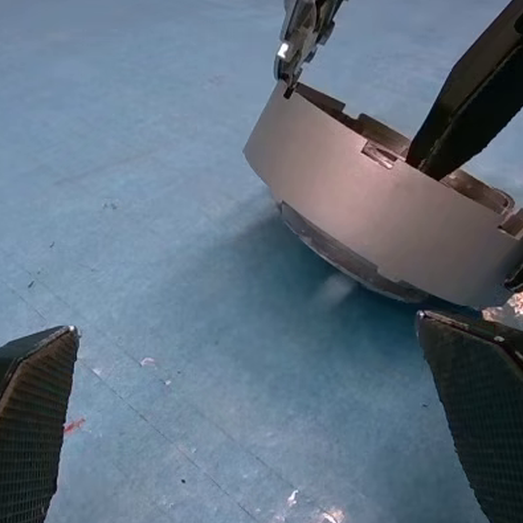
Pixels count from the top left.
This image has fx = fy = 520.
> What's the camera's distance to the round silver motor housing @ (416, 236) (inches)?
About 5.0 inches from the camera.
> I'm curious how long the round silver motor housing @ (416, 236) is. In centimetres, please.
I'd put the round silver motor housing @ (416, 236) at 8.1 centimetres.
